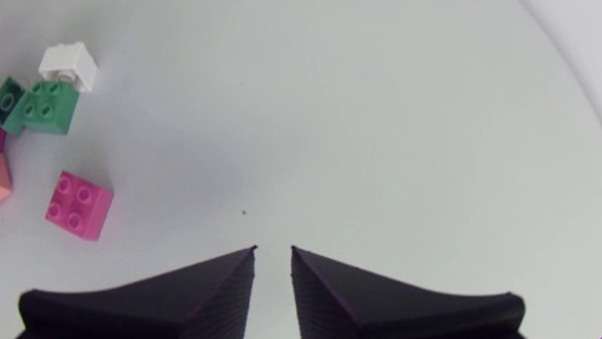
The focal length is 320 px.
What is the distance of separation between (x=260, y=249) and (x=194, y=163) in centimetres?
6.4

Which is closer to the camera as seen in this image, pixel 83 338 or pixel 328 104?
pixel 83 338

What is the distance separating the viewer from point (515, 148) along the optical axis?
237 millimetres

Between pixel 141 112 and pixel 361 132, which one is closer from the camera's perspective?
pixel 141 112

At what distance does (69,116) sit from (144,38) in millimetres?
79

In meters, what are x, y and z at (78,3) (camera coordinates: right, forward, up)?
(-0.191, 0.195, 0.147)

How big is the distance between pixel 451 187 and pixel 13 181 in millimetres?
313

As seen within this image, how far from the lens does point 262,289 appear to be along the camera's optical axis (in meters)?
0.168

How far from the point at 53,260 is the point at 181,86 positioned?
0.143 meters

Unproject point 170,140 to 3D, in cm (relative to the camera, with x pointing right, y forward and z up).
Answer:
(-7.9, 18.1, 1.8)

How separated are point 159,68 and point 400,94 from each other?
173 millimetres

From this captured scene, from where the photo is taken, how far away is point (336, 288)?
0.074 metres

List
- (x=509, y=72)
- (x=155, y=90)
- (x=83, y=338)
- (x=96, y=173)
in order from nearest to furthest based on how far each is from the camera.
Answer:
(x=83, y=338)
(x=96, y=173)
(x=155, y=90)
(x=509, y=72)

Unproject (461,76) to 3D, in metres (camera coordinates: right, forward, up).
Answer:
(0.142, 0.244, 0.081)

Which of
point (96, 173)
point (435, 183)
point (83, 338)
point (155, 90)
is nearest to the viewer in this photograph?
point (83, 338)

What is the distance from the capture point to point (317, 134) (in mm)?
200

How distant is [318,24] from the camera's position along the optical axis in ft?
0.745

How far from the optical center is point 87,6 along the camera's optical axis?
0.196 m

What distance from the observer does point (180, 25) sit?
0.671ft

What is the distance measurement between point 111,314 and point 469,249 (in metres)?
0.224

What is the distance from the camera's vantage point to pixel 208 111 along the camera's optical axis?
0.625 feet

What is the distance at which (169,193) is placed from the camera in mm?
173
